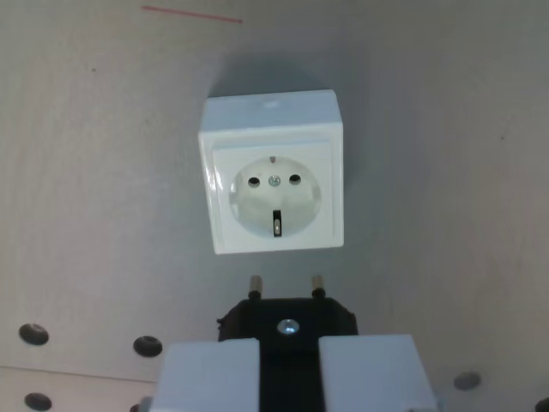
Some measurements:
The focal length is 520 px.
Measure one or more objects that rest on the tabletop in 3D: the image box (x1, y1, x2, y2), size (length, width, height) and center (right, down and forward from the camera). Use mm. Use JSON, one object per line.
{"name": "white power socket", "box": [199, 90, 343, 254], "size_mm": [61, 59, 48], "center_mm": [0, -18, 245]}

